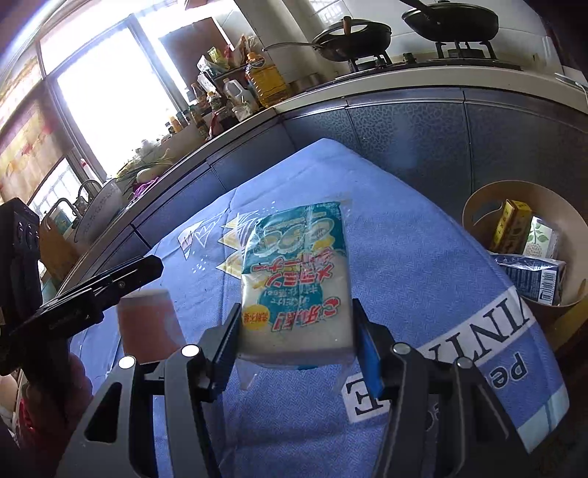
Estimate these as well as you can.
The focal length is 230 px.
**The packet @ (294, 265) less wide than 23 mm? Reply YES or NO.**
NO

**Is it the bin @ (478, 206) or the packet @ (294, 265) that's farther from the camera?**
The bin

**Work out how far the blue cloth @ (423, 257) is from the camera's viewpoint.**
17 cm

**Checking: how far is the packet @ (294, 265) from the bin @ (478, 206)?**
29 cm

